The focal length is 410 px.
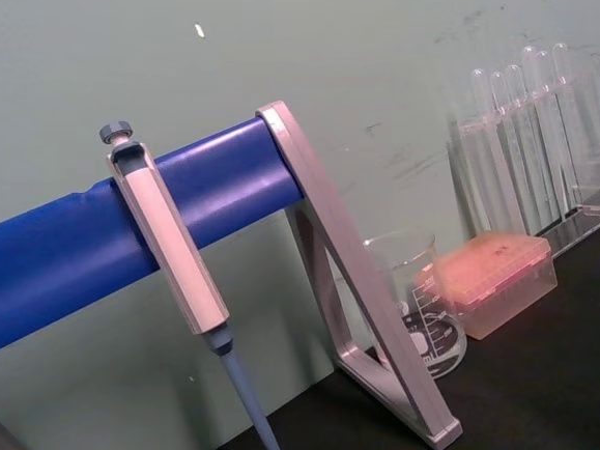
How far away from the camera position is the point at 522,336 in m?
0.407

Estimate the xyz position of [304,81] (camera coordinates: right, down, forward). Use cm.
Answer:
(0.4, -14.8, 41.7)

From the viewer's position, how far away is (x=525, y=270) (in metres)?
0.443

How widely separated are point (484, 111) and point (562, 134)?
0.140 metres

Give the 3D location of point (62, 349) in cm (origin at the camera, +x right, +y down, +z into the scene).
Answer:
(-20.1, 10.6, 35.0)

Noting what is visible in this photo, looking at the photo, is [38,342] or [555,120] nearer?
[38,342]

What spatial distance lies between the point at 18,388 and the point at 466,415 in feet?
1.261

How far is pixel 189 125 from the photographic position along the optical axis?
0.389 metres

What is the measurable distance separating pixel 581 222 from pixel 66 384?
25.32 inches

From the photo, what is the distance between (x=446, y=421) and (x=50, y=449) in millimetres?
345

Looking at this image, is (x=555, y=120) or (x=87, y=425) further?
(x=555, y=120)

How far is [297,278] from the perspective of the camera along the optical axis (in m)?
0.453

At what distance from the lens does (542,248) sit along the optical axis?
17.63 inches

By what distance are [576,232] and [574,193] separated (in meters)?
0.072

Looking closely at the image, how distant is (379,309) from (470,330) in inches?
6.98

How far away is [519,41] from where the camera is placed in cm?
54.0

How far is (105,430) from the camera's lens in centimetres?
37.5

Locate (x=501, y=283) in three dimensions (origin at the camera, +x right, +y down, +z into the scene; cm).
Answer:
(21.7, 6.3, 43.3)

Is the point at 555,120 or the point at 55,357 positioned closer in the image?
the point at 55,357

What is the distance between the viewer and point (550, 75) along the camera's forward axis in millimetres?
557

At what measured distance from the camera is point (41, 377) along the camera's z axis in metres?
0.353
